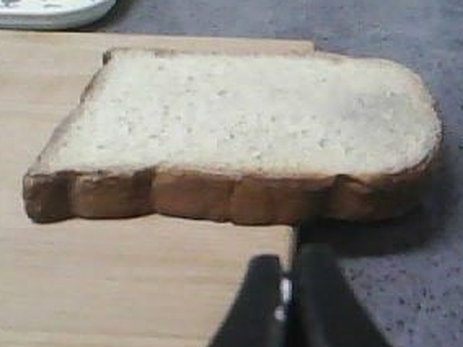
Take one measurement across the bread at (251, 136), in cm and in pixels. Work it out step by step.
Actual size: about 13.3 cm
Endpoints: (53, 135), (439, 138)
Size in pixels = sqrt((439 - 53)^2 + (138 - 135)^2) = 386 px
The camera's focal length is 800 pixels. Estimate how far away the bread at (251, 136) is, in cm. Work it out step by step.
Depth = focal length * actual size / size in pixels = 800 * 13.3 / 386 = 27.6 cm
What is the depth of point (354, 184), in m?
0.255
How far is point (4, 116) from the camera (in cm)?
32.7
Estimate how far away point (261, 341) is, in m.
0.087
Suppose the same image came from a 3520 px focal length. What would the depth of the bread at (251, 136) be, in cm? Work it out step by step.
Depth = focal length * actual size / size in pixels = 3520 * 13.3 / 386 = 121.3 cm
